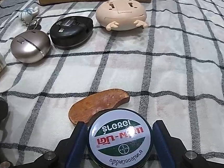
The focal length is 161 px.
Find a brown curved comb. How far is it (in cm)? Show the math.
Pixel: (99, 107)
Edges: (69, 119), (124, 90)
Size in the image = √((124 − 69)² + (119 − 90)²) = 62 px
Actual size ≈ 5.5 cm
Depth = focal length × actual size / size in the image = 161 × 5.5 / 62 = 14.3 cm
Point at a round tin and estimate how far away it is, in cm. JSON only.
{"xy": [120, 139], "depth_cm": 10.6}
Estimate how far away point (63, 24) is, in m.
0.187
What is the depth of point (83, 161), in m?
0.115
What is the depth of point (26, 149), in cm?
11.6
